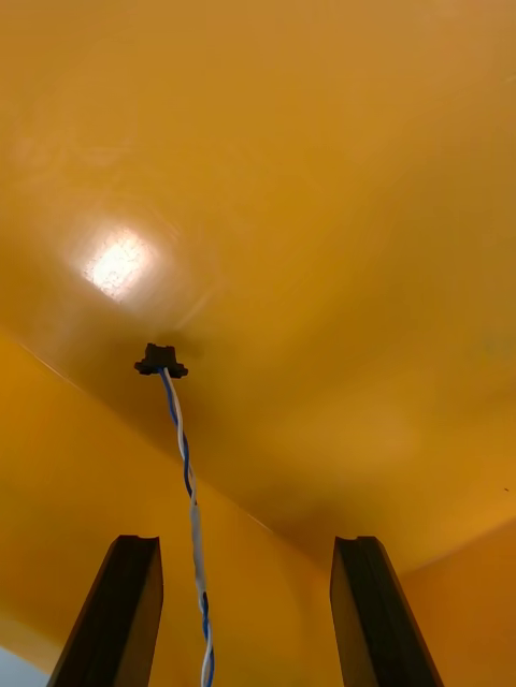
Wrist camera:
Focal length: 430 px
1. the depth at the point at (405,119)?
In this image, the depth of the point at (405,119) is roughly 9.8 centimeters.
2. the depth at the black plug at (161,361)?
In this image, the depth of the black plug at (161,361) is roughly 12.6 centimeters.
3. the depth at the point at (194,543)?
In this image, the depth of the point at (194,543) is roughly 13.8 centimeters.
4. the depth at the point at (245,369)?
In this image, the depth of the point at (245,369) is roughly 13.5 centimeters.
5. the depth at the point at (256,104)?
In this image, the depth of the point at (256,104) is roughly 10.0 centimeters.
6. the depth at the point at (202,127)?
In this image, the depth of the point at (202,127) is roughly 10.4 centimeters.
